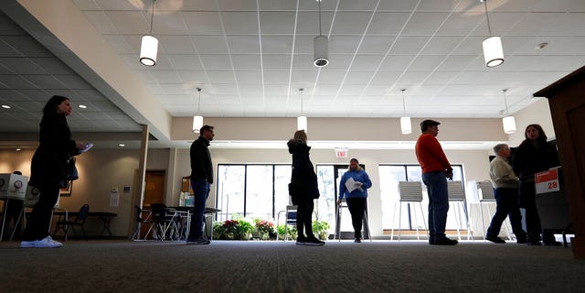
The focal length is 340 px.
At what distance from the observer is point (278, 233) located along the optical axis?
7.42 metres

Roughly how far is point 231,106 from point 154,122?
5.40 ft

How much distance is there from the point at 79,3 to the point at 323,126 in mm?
5517

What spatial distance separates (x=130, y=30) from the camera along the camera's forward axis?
4.57 meters

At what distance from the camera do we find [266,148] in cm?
885

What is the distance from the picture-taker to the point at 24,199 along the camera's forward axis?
5488mm

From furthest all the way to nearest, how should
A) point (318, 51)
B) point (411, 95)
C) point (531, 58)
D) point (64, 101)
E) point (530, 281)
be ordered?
1. point (411, 95)
2. point (531, 58)
3. point (318, 51)
4. point (64, 101)
5. point (530, 281)

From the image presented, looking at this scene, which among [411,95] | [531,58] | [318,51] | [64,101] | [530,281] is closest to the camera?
[530,281]

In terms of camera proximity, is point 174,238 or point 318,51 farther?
point 174,238

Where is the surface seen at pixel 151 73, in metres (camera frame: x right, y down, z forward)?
(-2.44, -1.26, 5.89)

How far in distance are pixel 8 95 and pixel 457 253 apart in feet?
23.7

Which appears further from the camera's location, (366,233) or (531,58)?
(366,233)

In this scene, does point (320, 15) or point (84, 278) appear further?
point (320, 15)

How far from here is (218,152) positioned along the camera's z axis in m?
8.77

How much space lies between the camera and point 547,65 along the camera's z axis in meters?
5.71

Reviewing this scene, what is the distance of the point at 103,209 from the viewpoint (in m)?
8.70

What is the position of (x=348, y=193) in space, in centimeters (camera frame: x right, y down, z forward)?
(84, 71, 511)

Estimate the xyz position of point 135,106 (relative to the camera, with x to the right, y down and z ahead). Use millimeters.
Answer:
(-2750, -698, 5973)

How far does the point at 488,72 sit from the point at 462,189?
2.14m

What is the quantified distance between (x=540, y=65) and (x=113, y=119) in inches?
313

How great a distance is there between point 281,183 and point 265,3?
5456 mm

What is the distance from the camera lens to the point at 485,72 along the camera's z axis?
595cm

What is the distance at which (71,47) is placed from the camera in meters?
4.03
